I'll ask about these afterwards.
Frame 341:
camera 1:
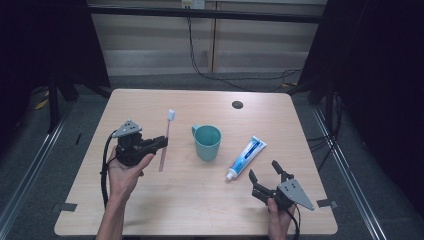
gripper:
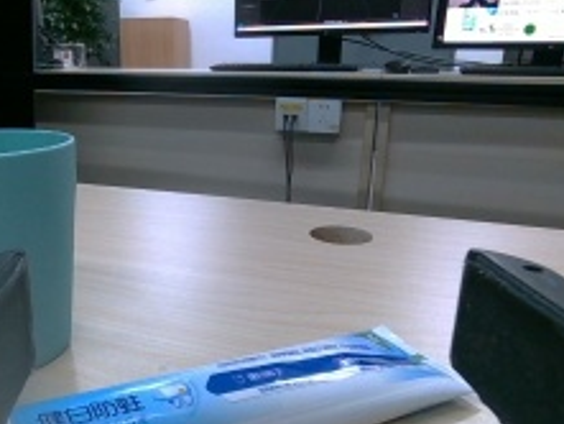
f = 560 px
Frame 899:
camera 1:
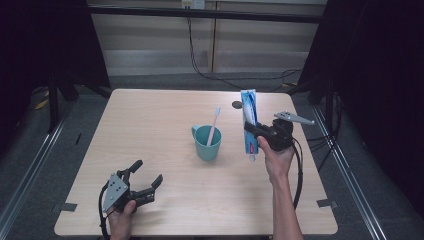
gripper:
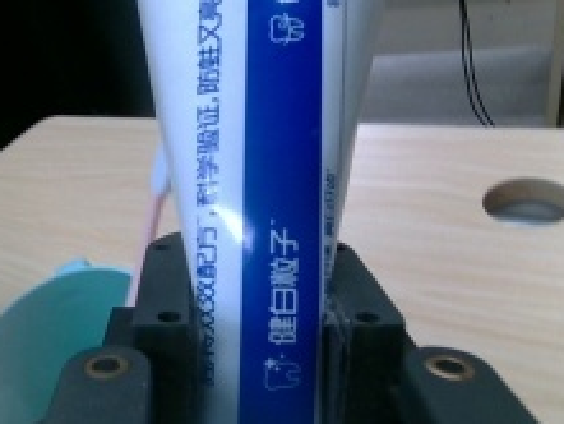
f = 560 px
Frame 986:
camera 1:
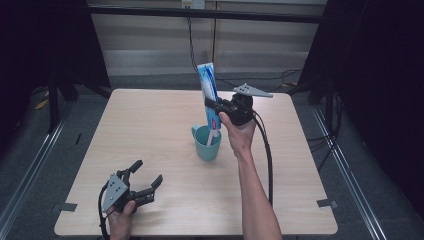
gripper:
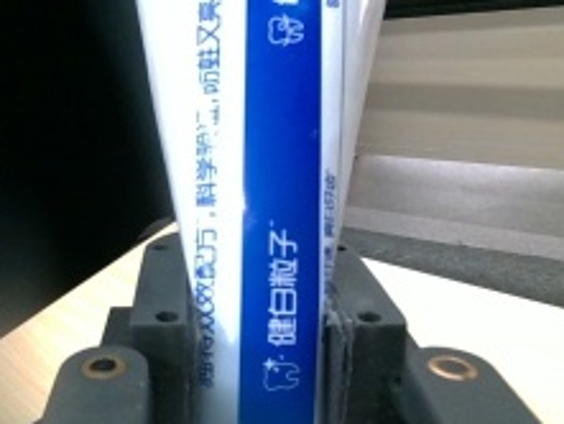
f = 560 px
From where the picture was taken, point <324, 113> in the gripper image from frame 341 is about 4.8 ft away.
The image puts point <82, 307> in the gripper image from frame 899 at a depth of 0.8 ft.
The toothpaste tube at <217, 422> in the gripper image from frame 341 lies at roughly 0.6 ft from the camera.
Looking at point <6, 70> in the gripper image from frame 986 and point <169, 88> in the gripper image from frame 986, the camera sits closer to point <169, 88> in the gripper image from frame 986.
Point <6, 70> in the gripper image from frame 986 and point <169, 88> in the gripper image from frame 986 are 4.0 ft apart.
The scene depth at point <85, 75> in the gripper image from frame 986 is 4.2 ft.
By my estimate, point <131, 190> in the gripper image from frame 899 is 1.6 ft from the camera.
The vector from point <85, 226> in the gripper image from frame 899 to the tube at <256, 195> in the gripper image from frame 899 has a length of 1.3 ft.
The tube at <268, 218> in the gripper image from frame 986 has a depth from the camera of 0.3 ft.
